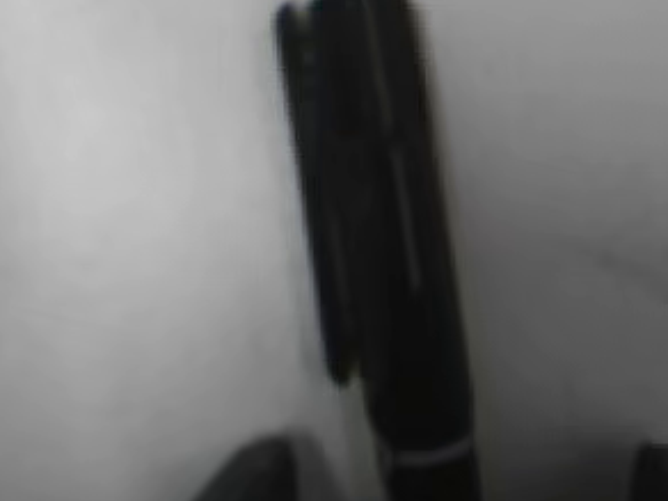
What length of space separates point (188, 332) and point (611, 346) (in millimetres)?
45

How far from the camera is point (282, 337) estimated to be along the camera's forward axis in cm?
12.1

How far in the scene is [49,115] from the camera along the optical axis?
0.389 feet

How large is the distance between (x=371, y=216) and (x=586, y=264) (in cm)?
2.4

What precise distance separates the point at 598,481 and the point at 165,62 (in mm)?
64

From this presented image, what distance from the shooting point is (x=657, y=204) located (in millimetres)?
117

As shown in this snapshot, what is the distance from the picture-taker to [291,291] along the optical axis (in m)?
0.120

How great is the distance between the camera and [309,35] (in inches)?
4.50

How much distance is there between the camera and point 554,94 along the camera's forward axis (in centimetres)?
11.6

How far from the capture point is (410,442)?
11.9 cm

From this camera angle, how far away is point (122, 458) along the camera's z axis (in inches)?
4.87

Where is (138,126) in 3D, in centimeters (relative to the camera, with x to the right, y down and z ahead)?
(-2.0, -1.3, 11.8)

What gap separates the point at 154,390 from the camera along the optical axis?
12.2cm

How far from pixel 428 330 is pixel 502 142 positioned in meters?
0.021

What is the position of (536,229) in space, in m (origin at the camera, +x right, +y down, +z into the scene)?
(0.021, -0.002, 0.118)

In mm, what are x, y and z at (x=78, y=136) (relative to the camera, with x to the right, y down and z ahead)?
(-26, -12, 119)
